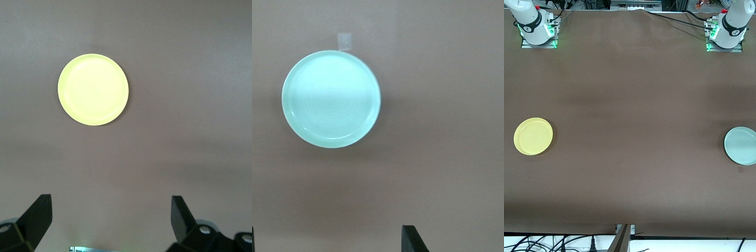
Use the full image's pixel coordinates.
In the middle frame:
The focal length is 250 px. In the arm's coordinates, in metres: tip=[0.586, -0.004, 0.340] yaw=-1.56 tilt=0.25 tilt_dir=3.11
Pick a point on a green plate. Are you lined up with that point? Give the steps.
Green plate: pixel (332, 99)
Going straight down, the gripper lands at: (339, 110)
Offset right in the image ≈ -0.014 m
Offset up in the image ≈ 0.022 m
Image right, in the arm's axes = (cos(yaw), sin(yaw)) = (cos(-1.56), sin(-1.56)) = (0.011, -1.000)
Image up, in the arm's axes = (-sin(yaw), cos(yaw)) = (1.000, 0.011)
Move = offset right × image right + offset up × image up = -0.014 × (0.011, -1.000) + 0.022 × (1.000, 0.011) = (0.022, 0.014) m
Target = tip + move = (0.586, -0.004) + (0.022, 0.014) = (0.608, 0.010) m
Distance to move = √(0.022² + 0.014²) = 0.026 m
Lined up (within 0.02 m)? 0.026 ≥ 0.02, so no
